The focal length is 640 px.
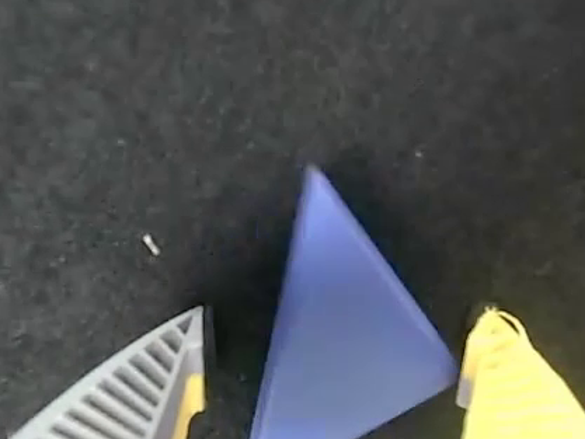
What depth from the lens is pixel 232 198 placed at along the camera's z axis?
103 mm

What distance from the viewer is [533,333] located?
119mm

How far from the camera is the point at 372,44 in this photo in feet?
0.31

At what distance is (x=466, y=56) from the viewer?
9.7 centimetres

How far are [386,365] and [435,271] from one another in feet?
0.06

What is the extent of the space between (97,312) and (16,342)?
0.02 meters

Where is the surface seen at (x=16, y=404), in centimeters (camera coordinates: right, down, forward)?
(-5.2, 3.5, 11.7)

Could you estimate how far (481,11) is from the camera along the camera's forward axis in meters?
0.09

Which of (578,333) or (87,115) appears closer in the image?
(87,115)

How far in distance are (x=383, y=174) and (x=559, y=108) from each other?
0.091 ft

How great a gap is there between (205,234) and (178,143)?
0.02 metres

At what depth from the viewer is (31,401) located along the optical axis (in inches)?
4.61

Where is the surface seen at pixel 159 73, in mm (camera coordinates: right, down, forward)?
(-20, -22, 94)

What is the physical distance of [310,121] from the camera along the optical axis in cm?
9.9

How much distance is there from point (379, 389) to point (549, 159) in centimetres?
4.8

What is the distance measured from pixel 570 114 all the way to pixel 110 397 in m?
0.08

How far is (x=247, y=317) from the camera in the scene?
11.3 centimetres

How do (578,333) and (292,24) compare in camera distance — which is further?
(578,333)

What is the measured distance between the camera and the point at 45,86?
0.306 ft

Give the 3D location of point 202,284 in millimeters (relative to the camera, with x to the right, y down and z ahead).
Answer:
(-16, 11, 109)
